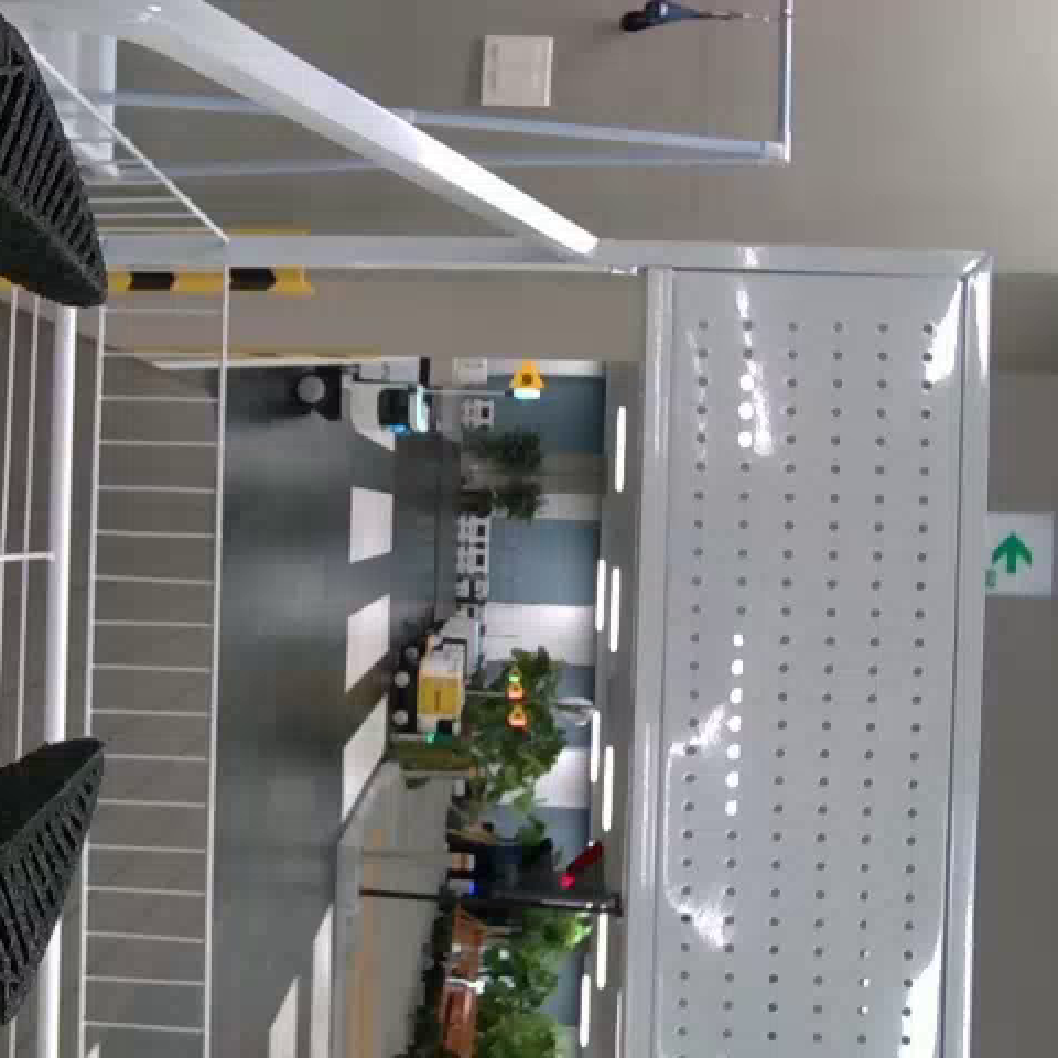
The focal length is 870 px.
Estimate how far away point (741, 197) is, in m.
1.467
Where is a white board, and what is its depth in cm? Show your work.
Location: (827, 660)
Opposite edges: (637, 659), (979, 671)
Size in the image = √((979 - 637)² + (671 - 659)²) = 342 px
Actual size ≈ 19.2 cm
Distance = focal length × actual size / size in the image = 870 × 19.2 / 342 = 48.8 cm
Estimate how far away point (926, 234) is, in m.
1.439
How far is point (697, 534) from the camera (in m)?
0.488
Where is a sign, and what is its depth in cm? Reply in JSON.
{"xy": [1019, 556], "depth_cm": 232.3}
